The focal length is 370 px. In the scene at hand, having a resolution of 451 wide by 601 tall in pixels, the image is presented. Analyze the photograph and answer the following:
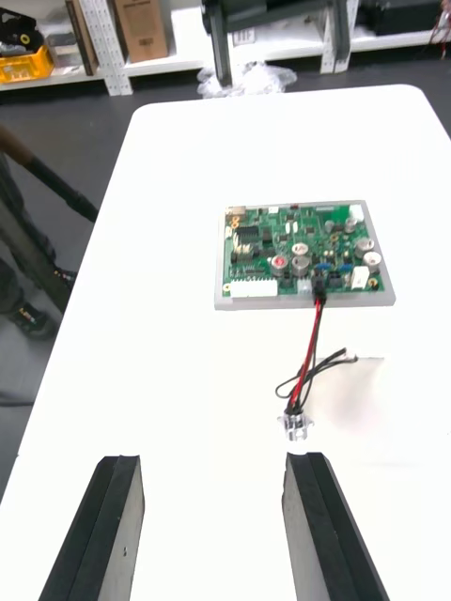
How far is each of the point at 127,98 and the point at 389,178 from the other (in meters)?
2.068

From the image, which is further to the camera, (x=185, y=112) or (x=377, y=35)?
(x=377, y=35)

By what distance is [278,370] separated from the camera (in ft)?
1.641

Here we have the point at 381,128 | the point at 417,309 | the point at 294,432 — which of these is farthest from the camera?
the point at 381,128

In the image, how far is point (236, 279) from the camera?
0.433 m

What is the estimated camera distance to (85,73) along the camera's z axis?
2233 mm

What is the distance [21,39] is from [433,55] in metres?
2.484

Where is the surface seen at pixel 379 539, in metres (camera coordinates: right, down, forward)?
(0.163, 0.251, 0.379)

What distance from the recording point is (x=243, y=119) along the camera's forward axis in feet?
2.914

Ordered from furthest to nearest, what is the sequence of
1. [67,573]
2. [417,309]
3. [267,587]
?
[417,309] > [267,587] > [67,573]

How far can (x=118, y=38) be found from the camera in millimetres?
2159

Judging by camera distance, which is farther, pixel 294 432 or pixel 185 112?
pixel 185 112

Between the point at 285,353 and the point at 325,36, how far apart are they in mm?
2422

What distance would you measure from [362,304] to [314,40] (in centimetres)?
247.6

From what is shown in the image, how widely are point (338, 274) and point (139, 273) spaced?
345mm

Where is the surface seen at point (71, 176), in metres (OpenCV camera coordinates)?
(-0.758, -0.622, 1.849)

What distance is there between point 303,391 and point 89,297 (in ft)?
1.213

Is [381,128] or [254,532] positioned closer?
[254,532]

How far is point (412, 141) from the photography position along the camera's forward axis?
776mm

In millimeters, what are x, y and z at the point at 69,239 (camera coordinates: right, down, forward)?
(-688, -266, 1650)

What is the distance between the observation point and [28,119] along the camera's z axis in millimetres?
2243

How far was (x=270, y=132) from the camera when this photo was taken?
0.840 m

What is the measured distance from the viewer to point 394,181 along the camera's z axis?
704 mm
